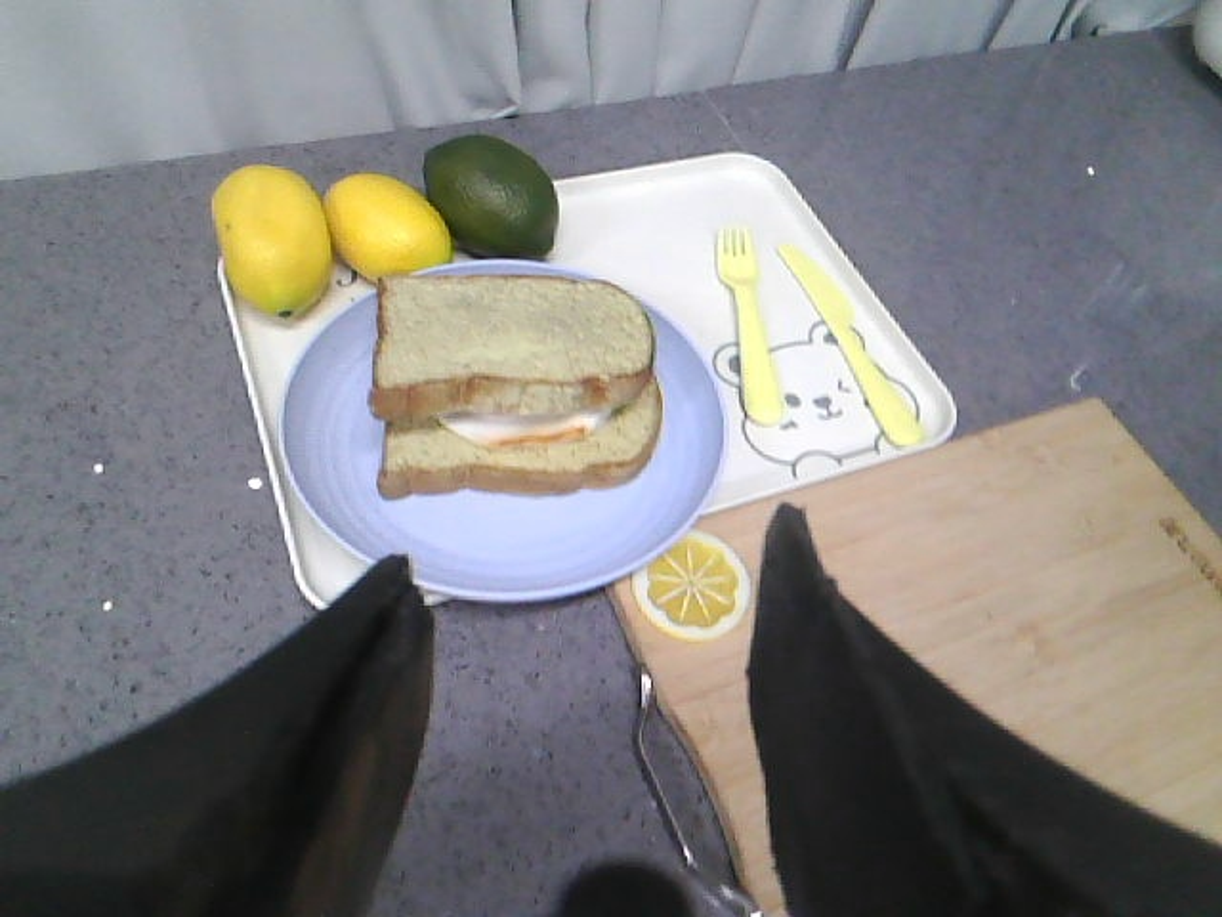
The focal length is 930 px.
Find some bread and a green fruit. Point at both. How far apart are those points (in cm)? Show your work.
Bread: at (489, 344), depth ≈ 45.9 cm
Green fruit: at (493, 195), depth ≈ 53.8 cm
Difference across the image ≈ 9.2 cm
Depth difference = 53.8 - 45.9 = 7.9 cm
Straight-line distance = √(difference across the image² + depth difference²) = √(9.2² + 7.9²) = 12.1 cm
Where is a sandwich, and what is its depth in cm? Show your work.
Pixel: (516, 386)
Edges: (372, 387), (655, 380)
Apparent span = √((655 - 372)² + (387 - 380)²) = 283 px
True span ≈ 13.8 cm
Depth = focal length · true span / apparent span = 930 · 13.8 / 283 = 45.3 cm
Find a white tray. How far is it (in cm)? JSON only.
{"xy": [638, 228], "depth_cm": 61.8}
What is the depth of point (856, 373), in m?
0.563
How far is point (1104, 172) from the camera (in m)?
0.739
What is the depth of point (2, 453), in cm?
46.2
